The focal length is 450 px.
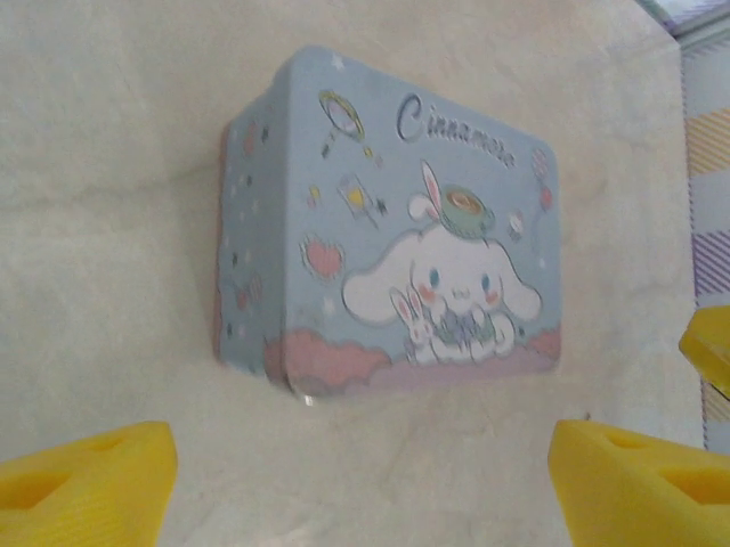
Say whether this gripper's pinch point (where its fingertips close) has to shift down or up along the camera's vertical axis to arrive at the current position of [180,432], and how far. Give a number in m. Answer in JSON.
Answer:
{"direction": "down", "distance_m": 0.035}

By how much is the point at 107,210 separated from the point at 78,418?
3.36 inches

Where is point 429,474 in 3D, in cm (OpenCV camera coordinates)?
(4.5, 12.8, 28.6)

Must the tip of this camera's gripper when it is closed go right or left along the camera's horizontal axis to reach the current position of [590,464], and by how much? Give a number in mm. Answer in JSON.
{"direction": "right", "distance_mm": 40}

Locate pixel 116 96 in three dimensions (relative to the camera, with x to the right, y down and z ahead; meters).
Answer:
(-0.105, -0.078, 0.192)

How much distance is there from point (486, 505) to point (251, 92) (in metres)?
0.31

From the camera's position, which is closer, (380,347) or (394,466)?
(380,347)

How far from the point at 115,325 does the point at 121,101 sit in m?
0.10

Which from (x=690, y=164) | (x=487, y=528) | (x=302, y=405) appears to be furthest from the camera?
(x=690, y=164)

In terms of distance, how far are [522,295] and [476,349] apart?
4.6 centimetres

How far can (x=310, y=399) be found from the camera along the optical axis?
0.15 metres

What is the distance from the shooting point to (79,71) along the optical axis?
0.18 m

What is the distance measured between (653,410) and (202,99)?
0.54 metres

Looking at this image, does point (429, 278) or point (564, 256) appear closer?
point (429, 278)

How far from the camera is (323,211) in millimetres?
161

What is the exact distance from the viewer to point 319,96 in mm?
164

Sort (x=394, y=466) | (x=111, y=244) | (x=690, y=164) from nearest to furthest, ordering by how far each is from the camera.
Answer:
1. (x=111, y=244)
2. (x=394, y=466)
3. (x=690, y=164)

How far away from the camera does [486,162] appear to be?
8.61 inches

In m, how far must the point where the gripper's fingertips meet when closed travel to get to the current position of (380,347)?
0.08

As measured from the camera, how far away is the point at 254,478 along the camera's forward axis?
217mm

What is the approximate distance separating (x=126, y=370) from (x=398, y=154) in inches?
5.74

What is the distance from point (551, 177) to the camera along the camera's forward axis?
0.833 ft

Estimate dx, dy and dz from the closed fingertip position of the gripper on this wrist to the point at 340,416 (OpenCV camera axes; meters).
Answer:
(-0.011, 0.044, 0.156)

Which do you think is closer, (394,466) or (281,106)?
(281,106)

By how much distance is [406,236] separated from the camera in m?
0.18

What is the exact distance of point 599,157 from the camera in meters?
0.46

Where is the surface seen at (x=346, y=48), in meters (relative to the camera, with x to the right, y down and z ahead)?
(-0.007, -0.137, 0.269)
